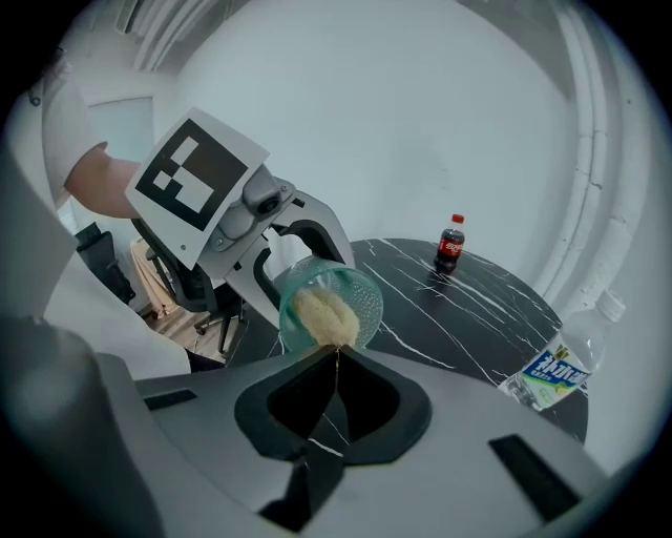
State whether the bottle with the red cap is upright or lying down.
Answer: The bottle with the red cap is standing upright.
For this image, is the camera closer to the spot at pixel (268, 335) or not, when compared with the spot at pixel (366, 269)?
Answer: Yes
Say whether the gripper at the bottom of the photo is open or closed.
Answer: The gripper looks closed, with its fingertips meeting at the front.
From the camera's point of view, which is nearer: the small cola bottle located at (450, 245) or the spot at pixel (444, 318)?
Answer: The spot at pixel (444, 318)
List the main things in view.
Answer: Two bottles, greenish cup, sponge or brush head, table, marker card, grippers, person, chair
